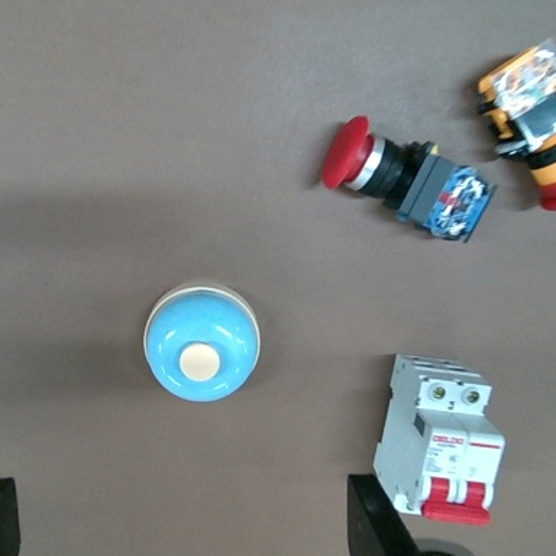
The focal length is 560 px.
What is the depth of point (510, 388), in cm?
32.6
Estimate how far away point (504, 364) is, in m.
0.32
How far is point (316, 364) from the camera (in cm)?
32.3
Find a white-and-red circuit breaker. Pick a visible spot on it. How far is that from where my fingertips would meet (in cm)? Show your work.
Where the fingertips would meet: at (181, 485), depth ≈ 16.4 cm
White-and-red circuit breaker: at (440, 440), depth ≈ 26.3 cm
Forward = object depth - fingertip depth = 26.3 - 16.4 = 9.9 cm
Right of the fingertips ≈ 11.5 cm
Down from the fingertips ≈ 1.5 cm
Straight-line distance = sqrt(forward^2 + right^2 + down^2) = sqrt(9.9^2 + 11.5^2 + 1.5^2) = 15.2 cm
